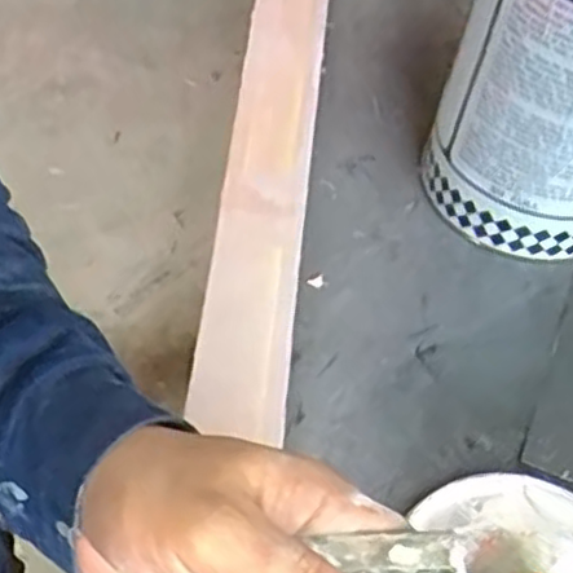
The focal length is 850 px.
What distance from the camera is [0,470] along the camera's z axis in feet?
1.016

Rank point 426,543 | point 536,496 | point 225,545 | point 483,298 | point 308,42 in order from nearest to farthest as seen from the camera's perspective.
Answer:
point 225,545 → point 426,543 → point 536,496 → point 308,42 → point 483,298

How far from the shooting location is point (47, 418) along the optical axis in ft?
1.012

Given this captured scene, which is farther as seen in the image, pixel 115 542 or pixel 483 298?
pixel 483 298

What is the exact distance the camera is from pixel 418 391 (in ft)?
1.963

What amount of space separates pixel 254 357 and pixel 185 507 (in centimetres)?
20.1

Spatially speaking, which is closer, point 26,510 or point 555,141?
point 26,510

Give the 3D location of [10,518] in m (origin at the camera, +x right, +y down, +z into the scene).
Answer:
(-0.106, 0.089, 0.312)

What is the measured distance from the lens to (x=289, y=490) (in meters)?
0.279

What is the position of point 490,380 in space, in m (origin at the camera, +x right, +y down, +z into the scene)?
(0.142, 0.067, 0.602)

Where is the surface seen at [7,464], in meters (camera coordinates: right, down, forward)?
(-0.105, 0.067, 0.308)

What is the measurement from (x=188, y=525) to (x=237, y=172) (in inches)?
12.27

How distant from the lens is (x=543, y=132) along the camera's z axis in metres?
0.562

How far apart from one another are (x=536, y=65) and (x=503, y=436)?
23.0 cm

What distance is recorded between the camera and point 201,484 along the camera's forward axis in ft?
0.863

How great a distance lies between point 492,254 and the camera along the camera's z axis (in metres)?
0.643

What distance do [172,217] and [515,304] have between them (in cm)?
197.2

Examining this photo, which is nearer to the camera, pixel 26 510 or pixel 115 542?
pixel 115 542

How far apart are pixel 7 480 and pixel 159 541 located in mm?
87

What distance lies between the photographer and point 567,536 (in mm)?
501

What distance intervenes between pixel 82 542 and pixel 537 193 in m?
0.417

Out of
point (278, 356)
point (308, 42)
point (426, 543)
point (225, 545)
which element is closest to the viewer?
point (225, 545)

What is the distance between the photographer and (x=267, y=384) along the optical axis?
448 mm
